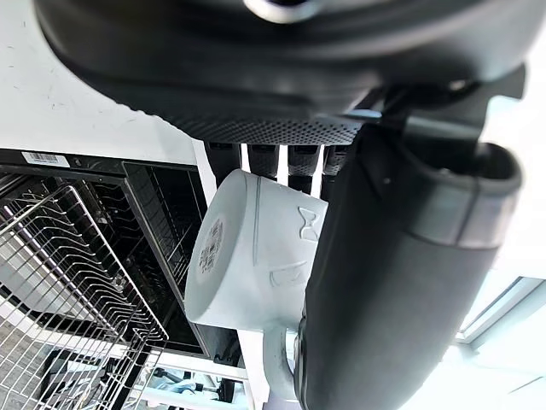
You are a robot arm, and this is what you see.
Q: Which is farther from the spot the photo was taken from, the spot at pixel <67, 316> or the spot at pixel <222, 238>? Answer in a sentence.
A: Ranking the spot at pixel <67, 316> and the spot at pixel <222, 238> by depth, the farther comes out as the spot at pixel <67, 316>.
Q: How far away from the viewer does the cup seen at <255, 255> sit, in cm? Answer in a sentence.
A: The distance between the lens and the cup seen at <255, 255> is 8.7 cm.
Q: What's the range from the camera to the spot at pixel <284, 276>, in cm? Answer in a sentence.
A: The distance from the camera to the spot at pixel <284, 276> is 9.1 cm.
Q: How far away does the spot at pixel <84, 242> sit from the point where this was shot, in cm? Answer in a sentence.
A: From the viewpoint of this photo, the spot at pixel <84, 242> is 42.0 cm away.
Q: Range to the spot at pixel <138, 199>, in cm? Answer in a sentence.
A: From the viewpoint of this photo, the spot at pixel <138, 199> is 32.4 cm away.
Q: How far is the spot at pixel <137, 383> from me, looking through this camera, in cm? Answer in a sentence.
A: The depth of the spot at pixel <137, 383> is 60.2 cm.
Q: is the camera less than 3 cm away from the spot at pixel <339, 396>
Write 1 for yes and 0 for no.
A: 0
